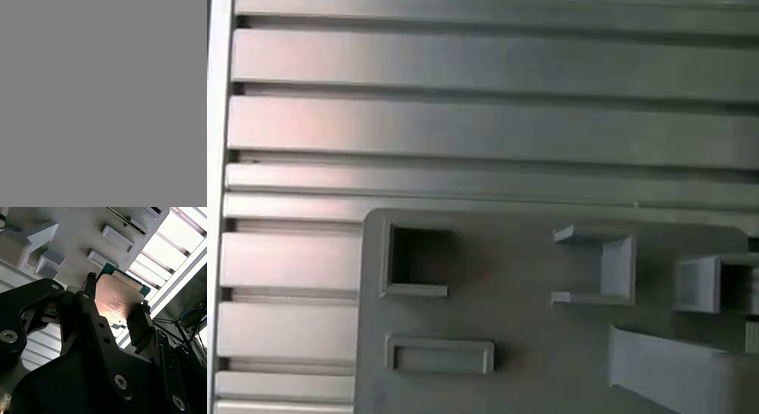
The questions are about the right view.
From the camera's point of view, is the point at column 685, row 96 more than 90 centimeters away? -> no
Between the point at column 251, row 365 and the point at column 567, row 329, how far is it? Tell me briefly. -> Straight line: 18.1 centimeters.
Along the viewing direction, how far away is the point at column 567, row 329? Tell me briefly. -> Somewhere near 33.5 centimeters.
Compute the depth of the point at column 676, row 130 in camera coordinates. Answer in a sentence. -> It's 36.4 centimeters away.
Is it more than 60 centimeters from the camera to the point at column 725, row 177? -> no
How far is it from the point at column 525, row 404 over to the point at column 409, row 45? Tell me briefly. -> approx 21.6 centimeters
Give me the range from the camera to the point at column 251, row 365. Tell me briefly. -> Roughly 32.2 centimeters from the viewpoint.
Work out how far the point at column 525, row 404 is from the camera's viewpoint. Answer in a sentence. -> The point at column 525, row 404 sits about 32.6 centimeters away.
